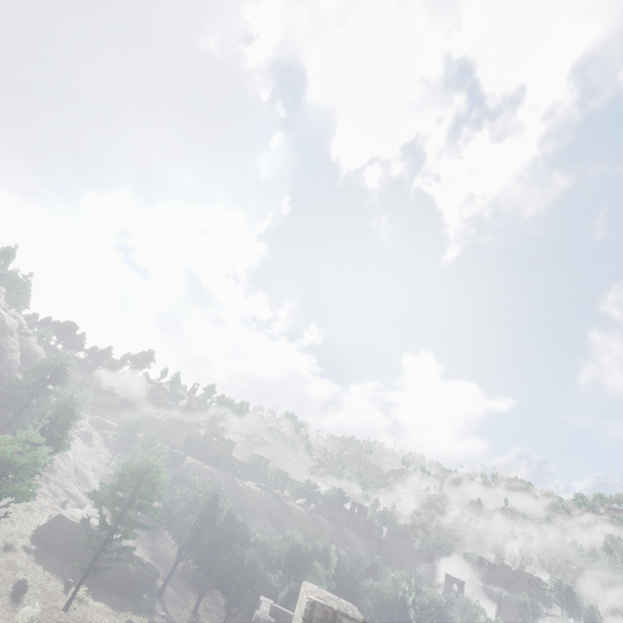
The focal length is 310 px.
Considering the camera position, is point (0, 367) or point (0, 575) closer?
point (0, 575)

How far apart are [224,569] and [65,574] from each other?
1561 centimetres

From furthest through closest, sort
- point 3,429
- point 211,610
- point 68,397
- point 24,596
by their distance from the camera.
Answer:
point 211,610
point 3,429
point 68,397
point 24,596

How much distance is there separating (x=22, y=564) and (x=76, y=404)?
40.6ft

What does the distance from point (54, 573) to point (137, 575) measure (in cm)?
899

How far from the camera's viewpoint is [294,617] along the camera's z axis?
267 inches

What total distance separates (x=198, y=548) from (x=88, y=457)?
135 ft

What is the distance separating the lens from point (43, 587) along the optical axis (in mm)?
23469

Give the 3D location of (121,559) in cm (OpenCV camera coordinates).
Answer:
(-1502, 1955, 2458)

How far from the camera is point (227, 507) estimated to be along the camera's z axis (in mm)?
39781

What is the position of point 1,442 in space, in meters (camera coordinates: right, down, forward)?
(-19.38, 8.18, 19.47)

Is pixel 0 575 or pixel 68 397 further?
pixel 68 397

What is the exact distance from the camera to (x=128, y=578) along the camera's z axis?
30.6 meters

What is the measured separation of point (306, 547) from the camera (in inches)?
1539

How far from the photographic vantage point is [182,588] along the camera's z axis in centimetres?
4253

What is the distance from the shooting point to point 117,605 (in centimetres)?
2766

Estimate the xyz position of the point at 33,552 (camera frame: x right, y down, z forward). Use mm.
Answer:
(-23615, 20472, 26469)

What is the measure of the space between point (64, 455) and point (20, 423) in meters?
7.52

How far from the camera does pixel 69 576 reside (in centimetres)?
2670

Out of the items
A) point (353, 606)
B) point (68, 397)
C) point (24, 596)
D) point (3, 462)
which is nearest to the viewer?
point (353, 606)

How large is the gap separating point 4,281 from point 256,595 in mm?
80788

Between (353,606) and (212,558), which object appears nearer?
(353,606)

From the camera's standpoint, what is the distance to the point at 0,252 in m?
62.2
